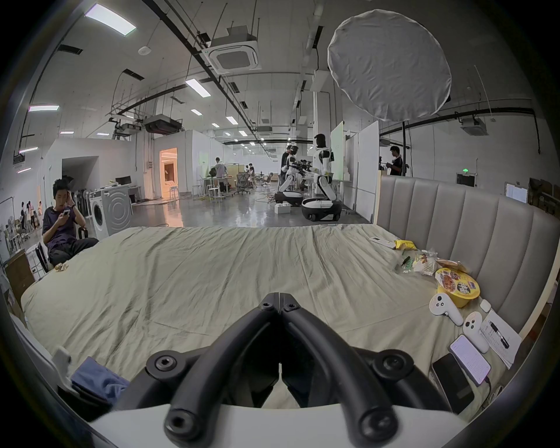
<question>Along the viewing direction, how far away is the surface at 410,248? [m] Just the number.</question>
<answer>0.629</answer>
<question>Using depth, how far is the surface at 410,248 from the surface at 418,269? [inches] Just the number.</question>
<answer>8.2</answer>
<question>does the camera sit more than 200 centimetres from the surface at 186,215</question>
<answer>yes</answer>
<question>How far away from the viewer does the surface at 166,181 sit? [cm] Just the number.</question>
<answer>628.8</answer>
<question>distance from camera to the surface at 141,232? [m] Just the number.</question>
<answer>0.896</answer>
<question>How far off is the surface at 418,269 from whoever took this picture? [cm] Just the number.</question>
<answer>45.9</answer>
